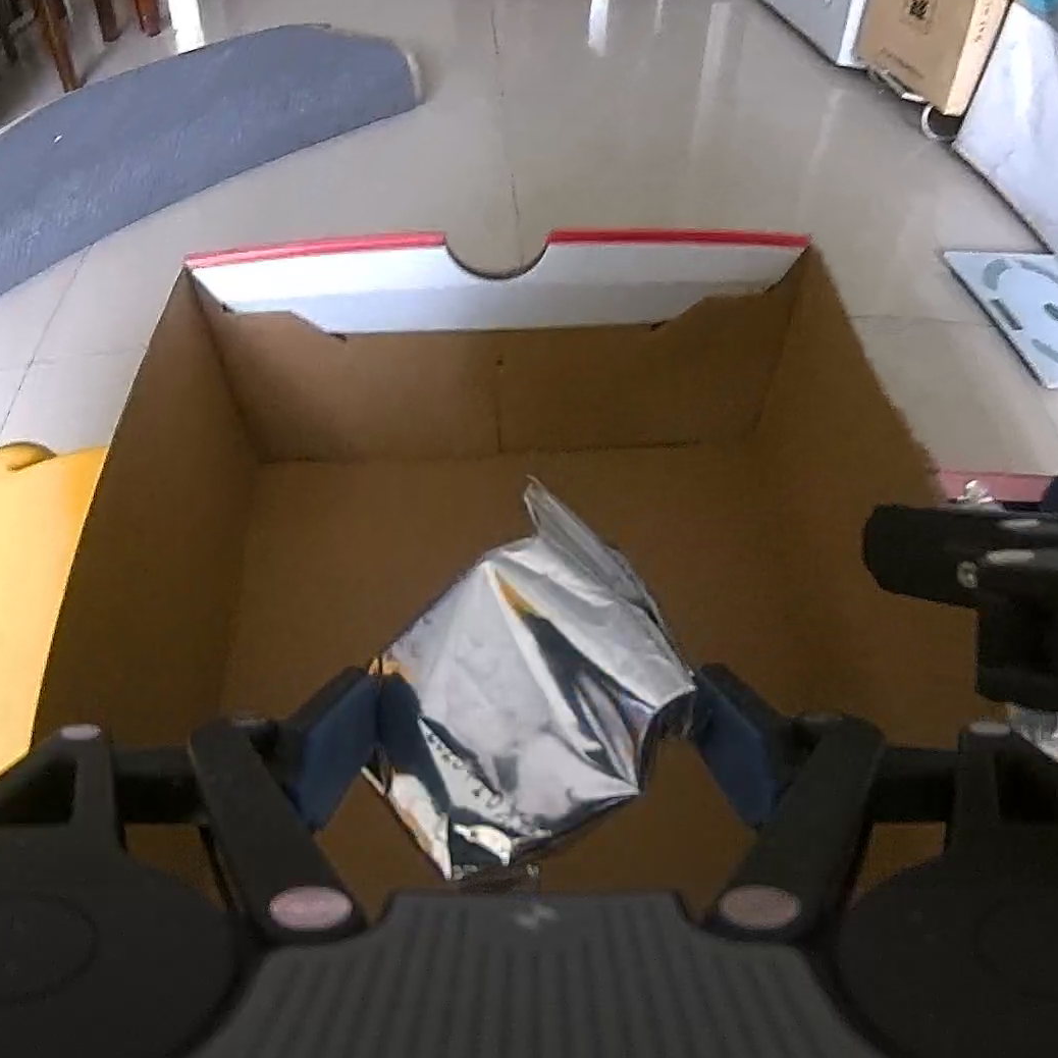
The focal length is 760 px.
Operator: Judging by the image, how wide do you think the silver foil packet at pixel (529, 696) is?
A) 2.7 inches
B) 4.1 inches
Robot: A)
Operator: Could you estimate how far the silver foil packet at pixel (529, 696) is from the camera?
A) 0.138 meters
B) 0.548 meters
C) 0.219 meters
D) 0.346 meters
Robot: A)
